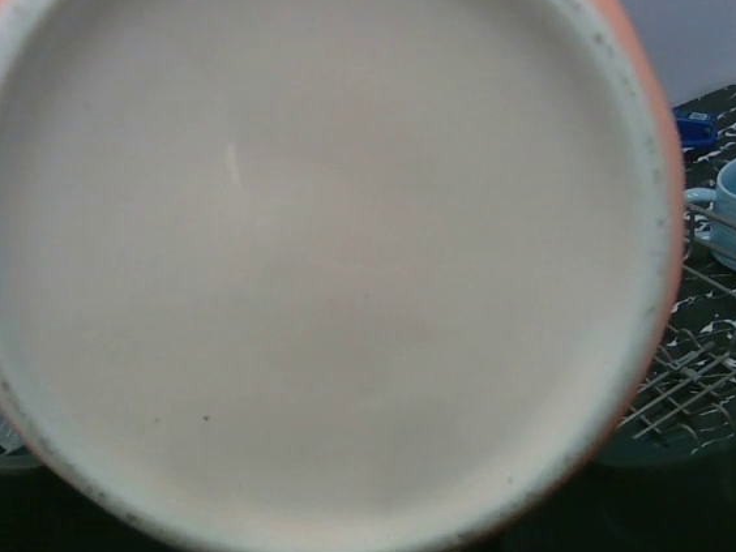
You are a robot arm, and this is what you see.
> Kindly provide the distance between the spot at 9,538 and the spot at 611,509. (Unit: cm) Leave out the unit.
6.0
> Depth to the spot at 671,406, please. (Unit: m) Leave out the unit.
0.420
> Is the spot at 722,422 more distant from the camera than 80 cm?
no
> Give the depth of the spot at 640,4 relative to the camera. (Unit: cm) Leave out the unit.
72.0
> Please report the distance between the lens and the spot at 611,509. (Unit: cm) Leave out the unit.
5.1
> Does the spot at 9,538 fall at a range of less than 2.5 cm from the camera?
no
